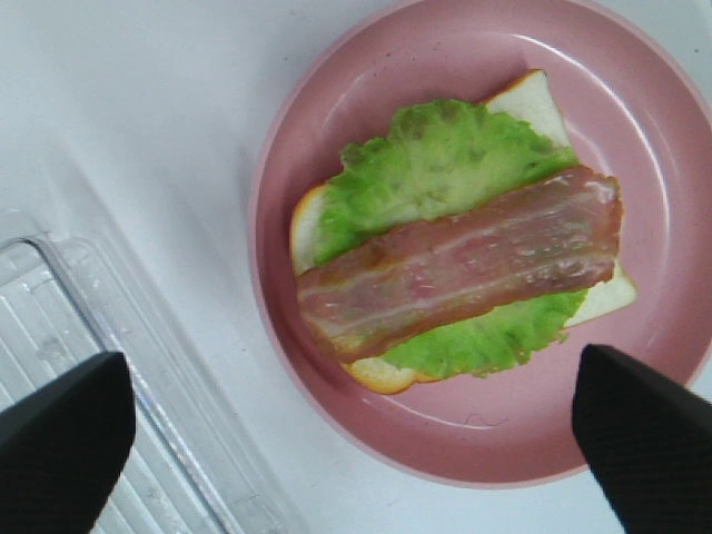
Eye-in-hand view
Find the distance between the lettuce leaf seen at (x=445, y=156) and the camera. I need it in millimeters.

224 mm

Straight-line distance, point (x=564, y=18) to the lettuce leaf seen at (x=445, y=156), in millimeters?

77 mm

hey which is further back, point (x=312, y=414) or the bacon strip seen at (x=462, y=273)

Point (x=312, y=414)

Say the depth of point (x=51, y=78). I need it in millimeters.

232 mm

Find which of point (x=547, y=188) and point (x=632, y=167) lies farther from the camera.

Point (x=632, y=167)

